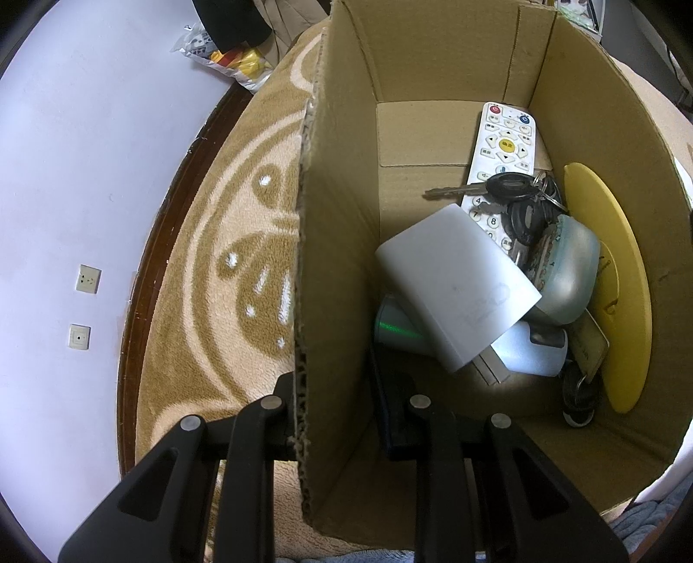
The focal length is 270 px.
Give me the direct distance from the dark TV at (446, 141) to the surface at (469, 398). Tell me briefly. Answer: I can't see the dark TV here.
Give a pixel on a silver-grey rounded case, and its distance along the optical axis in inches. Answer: (568, 273), 3.5 in
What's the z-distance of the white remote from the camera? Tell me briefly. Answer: About 5.3 in from the camera.
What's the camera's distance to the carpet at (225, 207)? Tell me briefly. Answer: About 9.0 in from the camera.
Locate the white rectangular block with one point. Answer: (454, 282)
